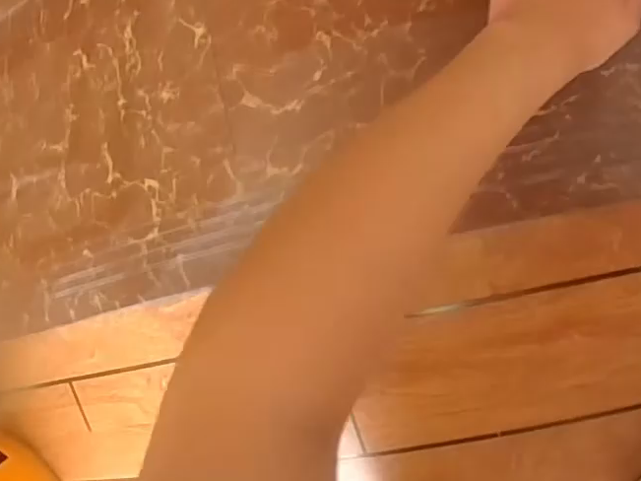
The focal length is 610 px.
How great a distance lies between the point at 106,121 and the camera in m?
0.52

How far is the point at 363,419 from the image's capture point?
2.268 feet

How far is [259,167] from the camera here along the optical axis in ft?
1.58

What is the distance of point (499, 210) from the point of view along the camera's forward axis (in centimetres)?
44.0

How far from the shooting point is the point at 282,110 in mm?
466

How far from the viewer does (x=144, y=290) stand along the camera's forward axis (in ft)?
1.77

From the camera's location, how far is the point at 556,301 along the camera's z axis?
1.934 feet

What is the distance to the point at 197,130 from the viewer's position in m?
0.49

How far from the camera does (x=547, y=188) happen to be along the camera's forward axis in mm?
421
